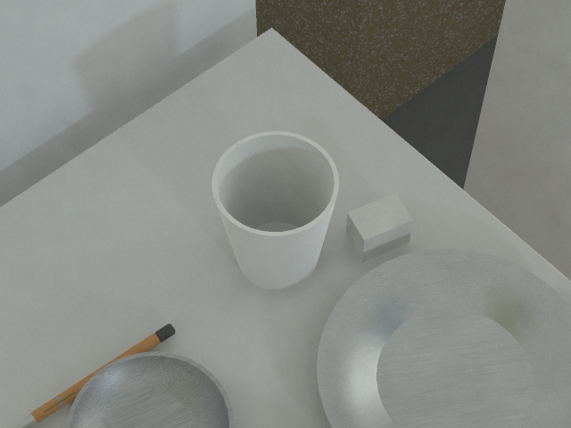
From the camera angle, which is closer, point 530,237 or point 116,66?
point 116,66

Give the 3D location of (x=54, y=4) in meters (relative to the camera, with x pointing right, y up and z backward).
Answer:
(-0.159, 0.144, -0.753)

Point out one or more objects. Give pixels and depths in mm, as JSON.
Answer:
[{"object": "cup", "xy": [276, 201], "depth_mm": 771}]

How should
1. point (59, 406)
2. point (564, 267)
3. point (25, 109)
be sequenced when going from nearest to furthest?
point (59, 406) → point (25, 109) → point (564, 267)

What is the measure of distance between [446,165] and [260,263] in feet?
4.17

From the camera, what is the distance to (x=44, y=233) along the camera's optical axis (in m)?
0.79

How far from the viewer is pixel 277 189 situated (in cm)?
76.1

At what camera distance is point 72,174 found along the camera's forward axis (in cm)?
81.7

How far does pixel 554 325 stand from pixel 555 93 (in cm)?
55.7

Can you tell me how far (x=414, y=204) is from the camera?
799mm

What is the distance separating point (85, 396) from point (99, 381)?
0.01 metres

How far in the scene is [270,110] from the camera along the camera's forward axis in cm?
84.8

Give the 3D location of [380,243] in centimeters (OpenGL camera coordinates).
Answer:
(6.6, -2.1, -76.3)

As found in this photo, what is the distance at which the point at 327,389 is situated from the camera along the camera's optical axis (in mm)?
703

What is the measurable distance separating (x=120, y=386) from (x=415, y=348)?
0.20 meters

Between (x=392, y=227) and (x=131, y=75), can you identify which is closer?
(x=392, y=227)

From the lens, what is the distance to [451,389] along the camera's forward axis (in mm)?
716

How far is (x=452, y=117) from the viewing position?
2010mm
